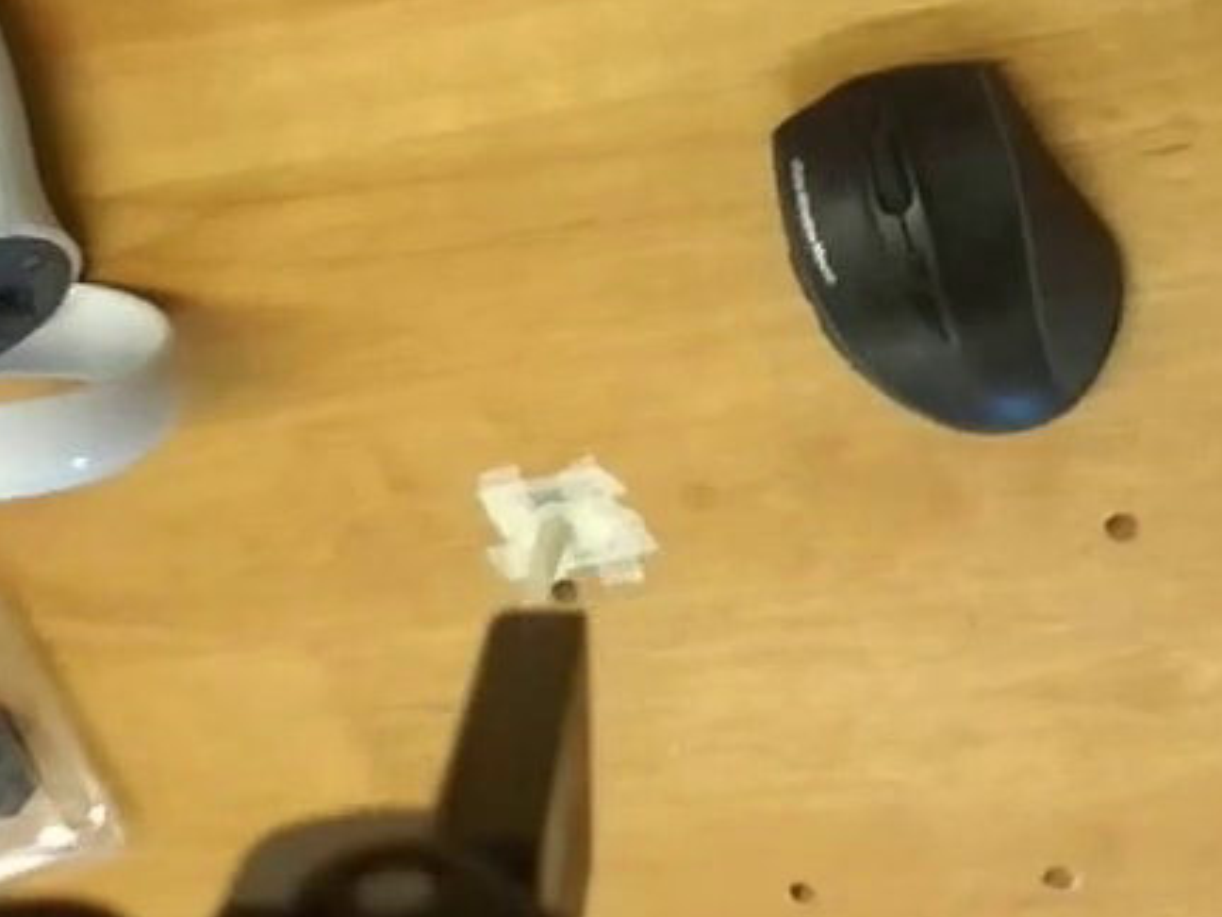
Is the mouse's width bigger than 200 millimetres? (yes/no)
No.
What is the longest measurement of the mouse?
The longest measurement of the mouse is around 96 millimetres.
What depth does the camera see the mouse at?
The camera depth at the mouse is 480 millimetres.
